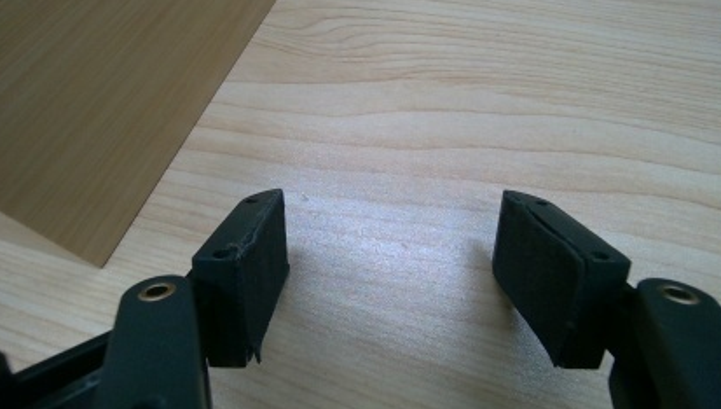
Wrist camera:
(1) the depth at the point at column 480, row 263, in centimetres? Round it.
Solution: 11 centimetres
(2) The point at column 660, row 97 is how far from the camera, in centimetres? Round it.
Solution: 14 centimetres
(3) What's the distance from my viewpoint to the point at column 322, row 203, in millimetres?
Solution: 116 millimetres
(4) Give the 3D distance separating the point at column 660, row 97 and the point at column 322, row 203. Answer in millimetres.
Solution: 130 millimetres
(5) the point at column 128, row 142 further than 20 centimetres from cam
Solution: no
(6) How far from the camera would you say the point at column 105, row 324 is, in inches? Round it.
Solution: 4 inches
